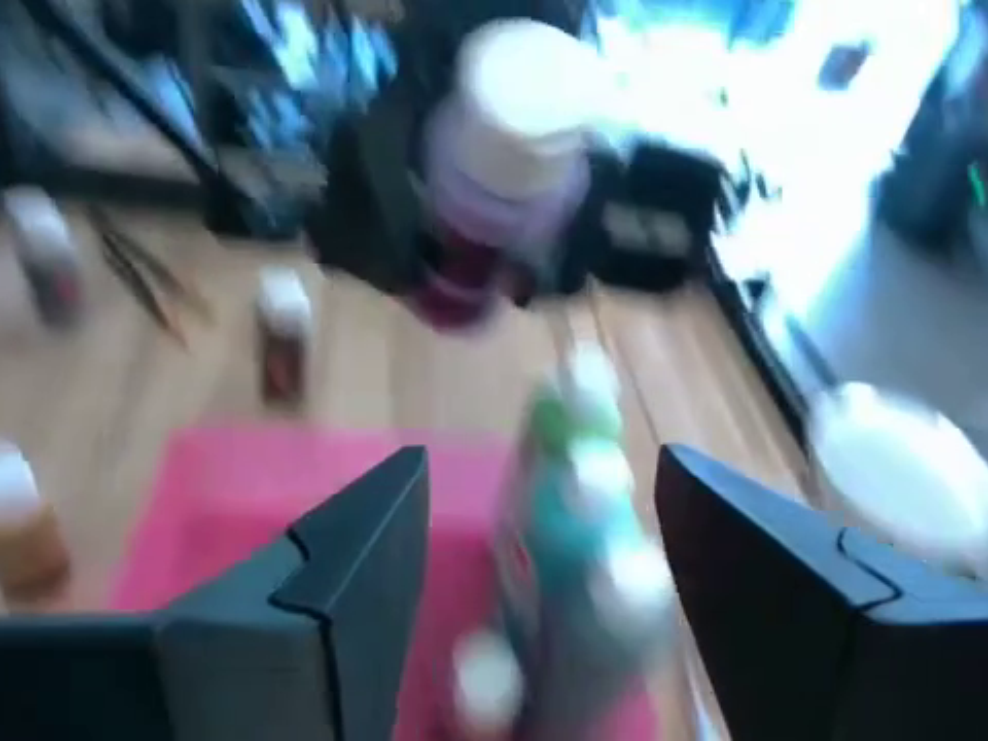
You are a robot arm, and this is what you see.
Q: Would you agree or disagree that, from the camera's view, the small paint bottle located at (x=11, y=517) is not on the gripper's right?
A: agree
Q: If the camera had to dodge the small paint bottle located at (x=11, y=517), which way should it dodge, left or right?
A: right
